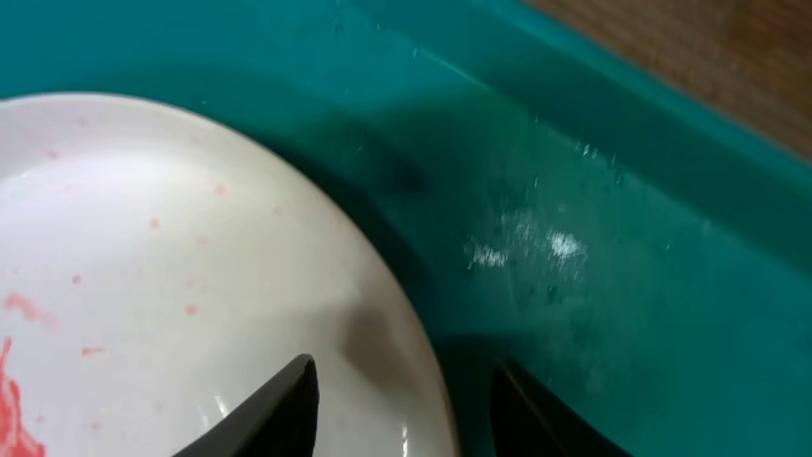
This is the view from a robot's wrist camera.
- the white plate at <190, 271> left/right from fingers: left by 2.3 in
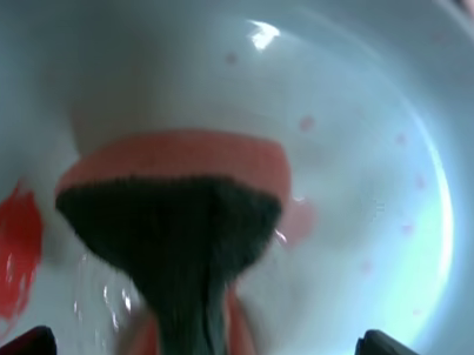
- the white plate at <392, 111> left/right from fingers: right by 1.8 in
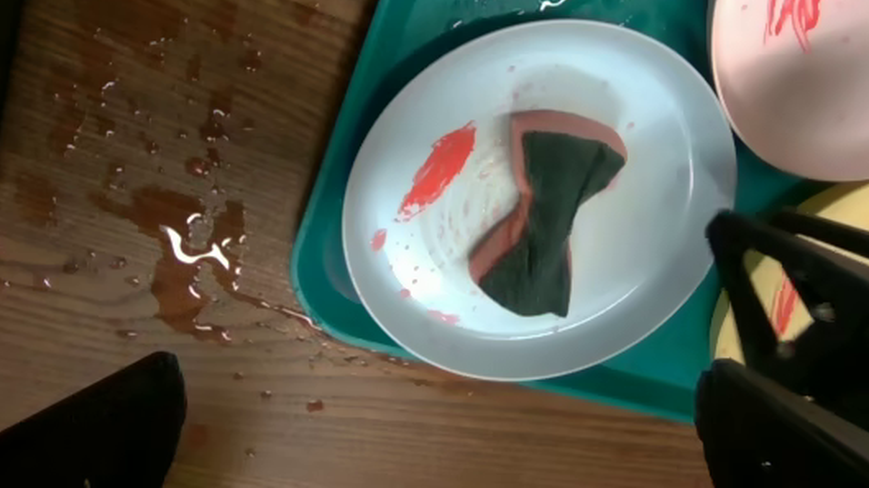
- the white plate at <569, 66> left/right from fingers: right by 2.2 in
